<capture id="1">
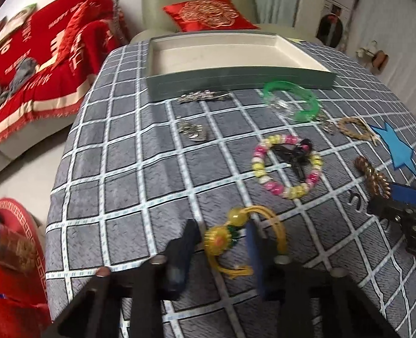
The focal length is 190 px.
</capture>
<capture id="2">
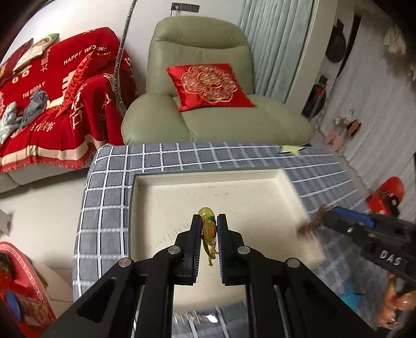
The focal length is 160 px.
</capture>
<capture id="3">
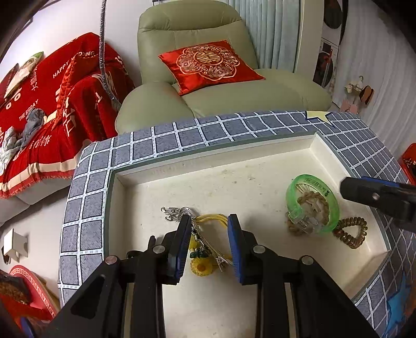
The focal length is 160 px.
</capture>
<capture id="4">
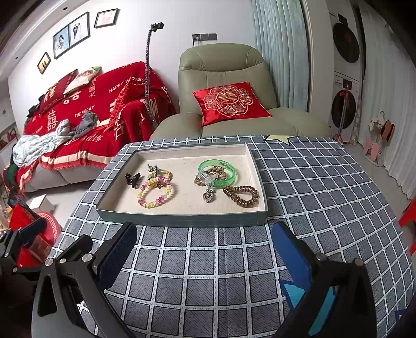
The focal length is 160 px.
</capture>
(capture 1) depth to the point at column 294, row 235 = 4.7 in
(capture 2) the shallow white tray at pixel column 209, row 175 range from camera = 11.3 in
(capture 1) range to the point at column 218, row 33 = 12.6 in
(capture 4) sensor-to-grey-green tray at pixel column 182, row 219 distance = 8.8 in
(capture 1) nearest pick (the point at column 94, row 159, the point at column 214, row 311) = The point at column 214, row 311
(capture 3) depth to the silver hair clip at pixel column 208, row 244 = 5.3 in
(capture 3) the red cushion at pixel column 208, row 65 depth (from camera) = 23.7 in
